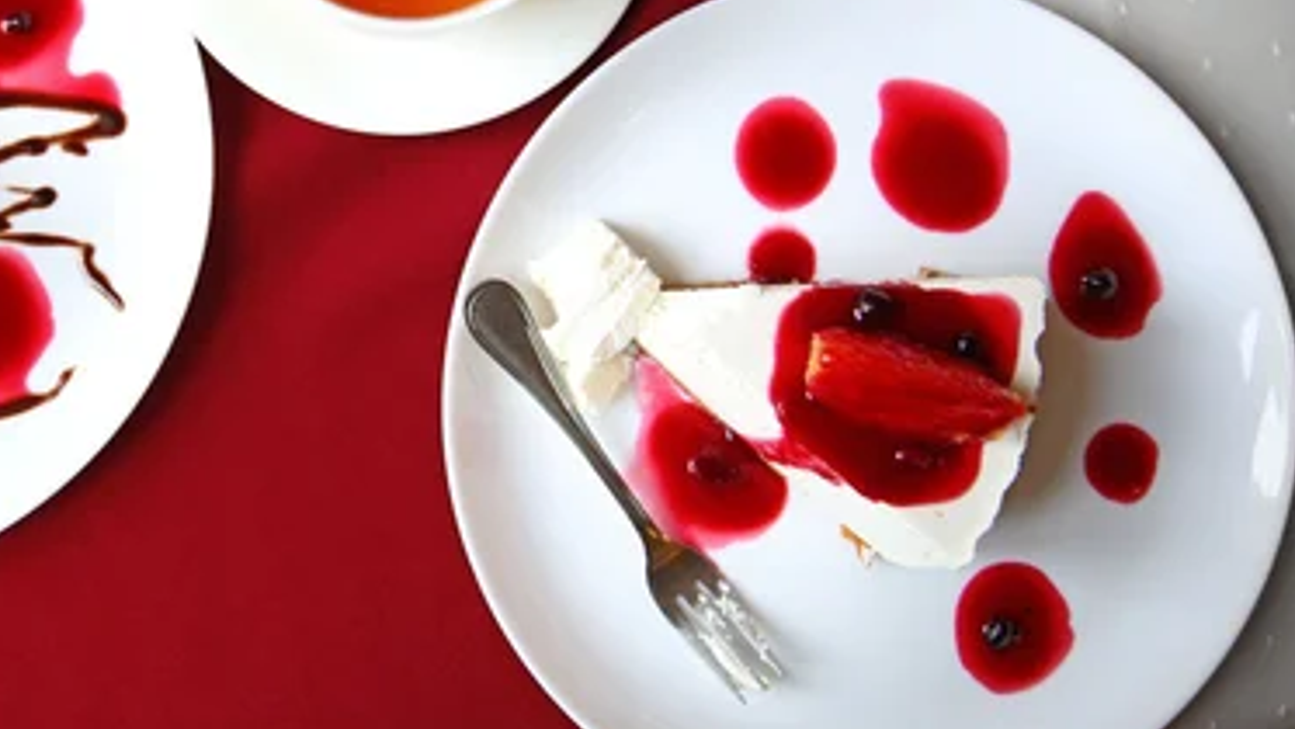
The z-distance from the camera to the silver fork located at (x=664, y=553) is 0.69 m.
In this image, the depth of the white saucer located at (x=355, y=53) is roughly 0.69 m.
The white dessert plate located at (x=803, y=577) has a depth from the camera of 0.70 m.
Looking through the camera, the spot at (x=192, y=289) is about 0.69 m away.
The vector from the silver fork located at (x=664, y=553) to the white saucer located at (x=355, y=53) has a length of 0.17 m.
The depth of the spot at (x=355, y=414) is 0.71 m.
